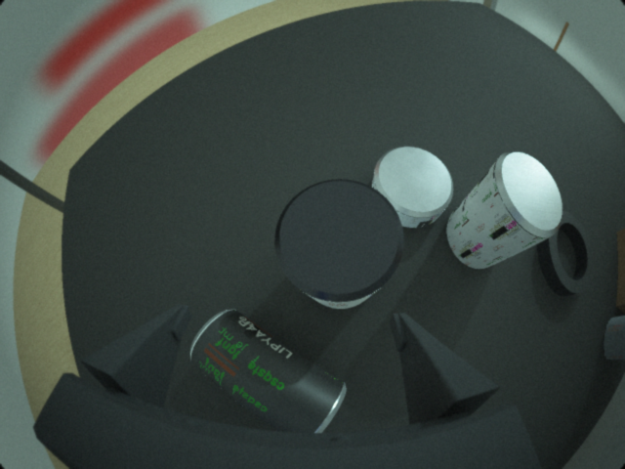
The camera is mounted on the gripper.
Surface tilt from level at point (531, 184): 0°
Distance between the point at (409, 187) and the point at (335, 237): 128mm
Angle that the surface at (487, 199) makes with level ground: 90°
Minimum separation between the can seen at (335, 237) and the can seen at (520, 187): 80mm
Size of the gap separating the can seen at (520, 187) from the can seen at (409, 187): 10mm
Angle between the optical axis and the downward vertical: 21°
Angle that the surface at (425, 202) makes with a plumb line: 90°
